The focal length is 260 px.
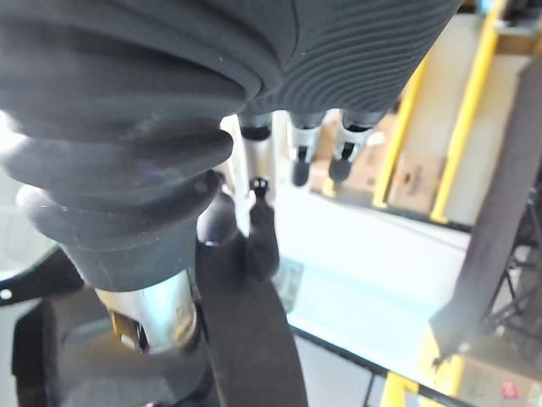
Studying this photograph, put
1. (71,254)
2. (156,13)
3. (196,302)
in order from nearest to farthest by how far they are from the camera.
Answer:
(156,13) < (71,254) < (196,302)

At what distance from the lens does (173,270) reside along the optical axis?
0.277 ft

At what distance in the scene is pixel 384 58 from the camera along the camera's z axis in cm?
6.4

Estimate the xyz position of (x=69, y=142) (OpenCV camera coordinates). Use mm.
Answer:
(-35, -13, 46)

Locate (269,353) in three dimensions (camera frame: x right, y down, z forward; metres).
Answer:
(0.003, 0.089, 0.166)

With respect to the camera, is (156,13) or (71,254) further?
(71,254)

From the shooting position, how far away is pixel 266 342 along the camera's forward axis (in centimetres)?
15.9

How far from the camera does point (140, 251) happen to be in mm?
74

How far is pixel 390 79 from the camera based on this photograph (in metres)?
0.07

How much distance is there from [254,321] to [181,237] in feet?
0.25

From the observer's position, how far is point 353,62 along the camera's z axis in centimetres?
6.3

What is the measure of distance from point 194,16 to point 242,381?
0.594ft

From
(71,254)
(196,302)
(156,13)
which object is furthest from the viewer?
(196,302)

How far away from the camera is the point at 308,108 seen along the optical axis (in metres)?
0.08

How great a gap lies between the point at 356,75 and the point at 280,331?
0.12 m

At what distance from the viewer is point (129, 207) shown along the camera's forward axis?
0.185ft

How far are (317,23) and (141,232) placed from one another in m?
0.06

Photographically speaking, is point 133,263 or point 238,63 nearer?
point 238,63

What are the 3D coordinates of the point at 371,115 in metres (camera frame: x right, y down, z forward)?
(0.038, -0.036, 0.093)

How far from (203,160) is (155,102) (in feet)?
0.05

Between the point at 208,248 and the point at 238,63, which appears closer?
the point at 238,63

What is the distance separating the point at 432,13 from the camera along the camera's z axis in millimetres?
80

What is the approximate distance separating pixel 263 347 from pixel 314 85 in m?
0.15
